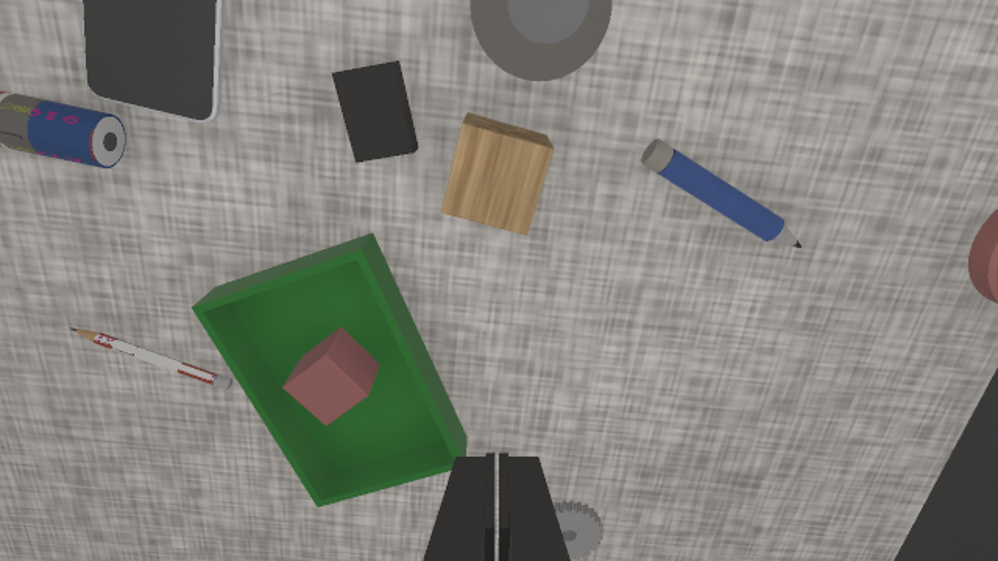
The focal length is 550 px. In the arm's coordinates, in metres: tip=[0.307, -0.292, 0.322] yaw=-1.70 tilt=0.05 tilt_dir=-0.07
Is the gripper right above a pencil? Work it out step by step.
Pencil: pixel (156, 359)
Spot straight below the gripper: (499, 189)
Error right in the picture ≈ -0.250 m
Error up in the picture ≈ -0.138 m
Picture right, in the arm's axes = (cos(yaw), sin(yaw)) = (cos(-1.70), sin(-1.70)) = (-0.129, -0.992)
Picture up, in the arm's axes = (-sin(yaw), cos(yaw)) = (0.992, -0.129)
Move = error right * picture right + error up * picture up = -0.250 * (-0.129, -0.992) + (-0.138) * (0.992, -0.129) = (-0.105, 0.266) m
Target = tip + move = (0.307, -0.292) + (-0.105, 0.266) = (0.202, -0.026) m
Distance to move = sqrt((-0.105)^2 + 0.266^2) = 0.286 m
Lined up (within 0.02 m)? 0.286 >= 0.02, so no
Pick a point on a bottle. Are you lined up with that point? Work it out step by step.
Bottle: pixel (540, 28)
Spot straight below the gripper: (499, 189)
Error right in the picture ≈ 0.015 m
Error up in the picture ≈ 0.080 m
Picture right, in the arm's axes = (cos(yaw), sin(yaw)) = (cos(-1.70), sin(-1.70)) = (-0.129, -0.992)
Picture up, in the arm's axes = (-sin(yaw), cos(yaw)) = (0.992, -0.129)
Move = error right * picture right + error up * picture up = 0.015 * (-0.129, -0.992) + 0.080 * (0.992, -0.129) = (0.077, -0.025) m
Target = tip + move = (0.307, -0.292) + (0.077, -0.025) = (0.384, -0.317) m
Distance to move = sqrt(0.077^2 + (-0.025)^2) = 0.081 m
Lined up (within 0.02 m)? 0.081 >= 0.02, so no
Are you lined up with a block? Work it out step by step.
Block: pixel (496, 173)
Spot straight below the gripper: (499, 189)
Error right in the picture ≈ -0.002 m
Error up in the picture ≈ 0.009 m
Picture right, in the arm's axes = (cos(yaw), sin(yaw)) = (cos(-1.70), sin(-1.70)) = (-0.129, -0.992)
Picture up, in the arm's axes = (-sin(yaw), cos(yaw)) = (0.992, -0.129)
Move = error right * picture right + error up * picture up = -0.002 * (-0.129, -0.992) + 0.009 * (0.992, -0.129) = (0.009, 0.001) m
Target = tip + move = (0.307, -0.292) + (0.009, 0.001) = (0.316, -0.291) m
Distance to move = sqrt(0.009^2 + 0.001^2) = 0.009 m
Lined up (within 0.02 m)? 0.009 < 0.02, so yes
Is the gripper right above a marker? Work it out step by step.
Marker: pixel (716, 194)
Spot straight below the gripper: (499, 189)
Error right in the picture ≈ 0.135 m
Error up in the picture ≈ -0.011 m
Picture right, in the arm's axes = (cos(yaw), sin(yaw)) = (cos(-1.70), sin(-1.70)) = (-0.129, -0.992)
Picture up, in the arm's axes = (-sin(yaw), cos(yaw)) = (0.992, -0.129)
Move = error right * picture right + error up * picture up = 0.135 * (-0.129, -0.992) + (-0.011) * (0.992, -0.129) = (-0.028, -0.133) m
Target = tip + move = (0.307, -0.292) + (-0.028, -0.133) = (0.279, -0.425) m
Distance to move = sqrt((-0.028)^2 + (-0.133)^2) = 0.136 m
Lined up (within 0.02 m)? 0.136 >= 0.02, so no
